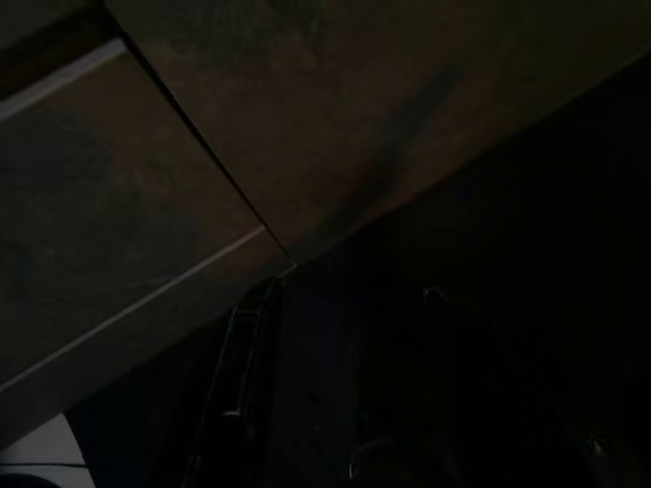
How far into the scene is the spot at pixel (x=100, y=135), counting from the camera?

18.0 centimeters

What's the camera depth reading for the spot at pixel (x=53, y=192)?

19.5 centimeters

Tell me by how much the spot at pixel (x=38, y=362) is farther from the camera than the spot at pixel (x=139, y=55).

23.1 centimeters

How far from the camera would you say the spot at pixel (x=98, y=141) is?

18.3 centimeters

